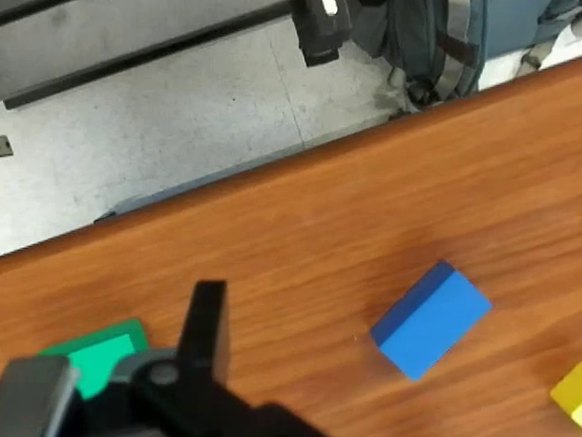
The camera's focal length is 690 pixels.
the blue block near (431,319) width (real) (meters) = 0.038
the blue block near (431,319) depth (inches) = 14.3
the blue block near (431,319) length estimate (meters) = 0.060
